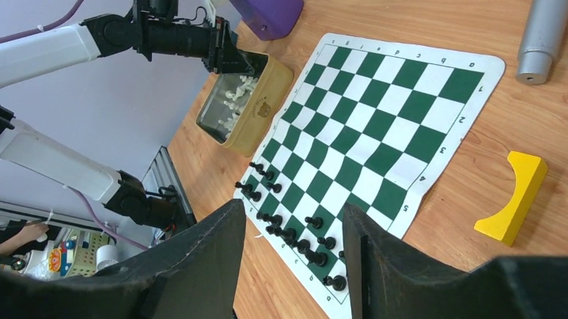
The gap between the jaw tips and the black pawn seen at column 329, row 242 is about 28 centimetres.
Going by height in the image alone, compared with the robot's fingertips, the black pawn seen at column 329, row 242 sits lower.
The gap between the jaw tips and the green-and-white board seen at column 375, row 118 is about 32 centimetres.
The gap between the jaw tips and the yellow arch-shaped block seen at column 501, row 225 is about 21 centimetres.
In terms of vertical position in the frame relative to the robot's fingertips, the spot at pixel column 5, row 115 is further up.
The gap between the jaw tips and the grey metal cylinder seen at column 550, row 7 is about 32 centimetres.
